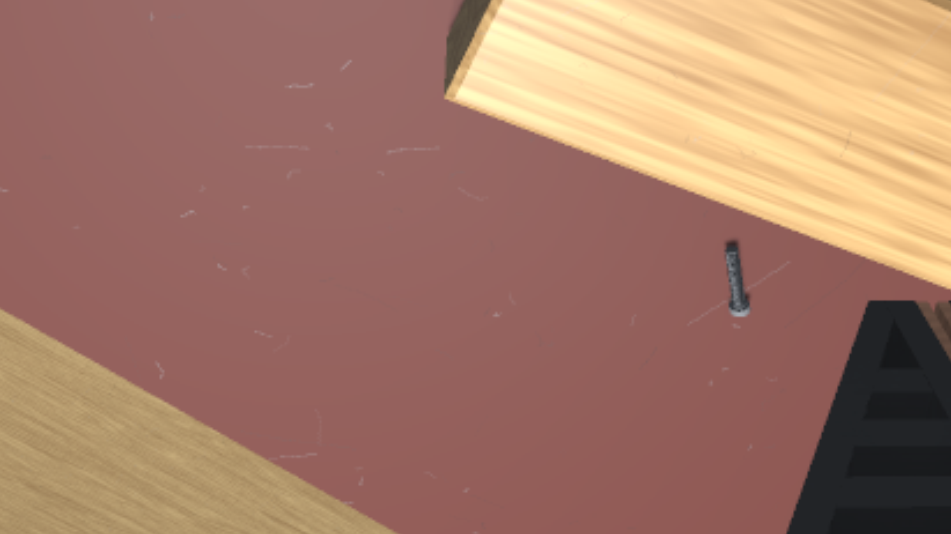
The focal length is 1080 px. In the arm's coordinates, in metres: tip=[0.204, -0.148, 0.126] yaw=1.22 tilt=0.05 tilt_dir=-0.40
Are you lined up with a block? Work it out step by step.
Block: at (790, 61)
Spot straight below the gripper: (745, 4)
Offset right in the image ≈ 0.009 m
Offset up in the image ≈ -0.010 m
Image right, in the arm's axes = (cos(yaw), sin(yaw)) = (cos(1.22), sin(1.22)) = (0.344, 0.939)
Image up, in the arm's axes = (-sin(yaw), cos(yaw)) = (-0.939, 0.344)
Move = offset right × image right + offset up × image up = 0.009 × (0.344, 0.939) + (-0.010) × (-0.939, 0.344) = (0.012, 0.005) m
Goal = tip + move = (0.204, -0.148) + (0.012, 0.005) = (0.216, -0.143) m
Length of the move = √(0.012² + 0.005²) = 0.013 m
Lined up (within 0.02 m)? 0.013 < 0.02, so yes
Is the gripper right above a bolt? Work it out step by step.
Bolt: at (739, 299)
Spot straight below the gripper: (745, 4)
Offset right in the image ≈ 0.014 m
Offset up in the image ≈ -0.083 m
Image right, in the arm's axes = (cos(yaw), sin(yaw)) = (cos(1.22), sin(1.22)) = (0.344, 0.939)
Image up, in the arm's axes = (-sin(yaw), cos(yaw)) = (-0.939, 0.344)
Move = offset right × image right + offset up × image up = 0.014 × (0.344, 0.939) + (-0.083) × (-0.939, 0.344) = (0.083, -0.015) m
Goal = tip + move = (0.204, -0.148) + (0.083, -0.015) = (0.287, -0.163) m
Length of the move = √(0.083² + (-0.015)²) = 0.084 m
Lined up (within 0.02 m)? 0.084 ≥ 0.02, so no
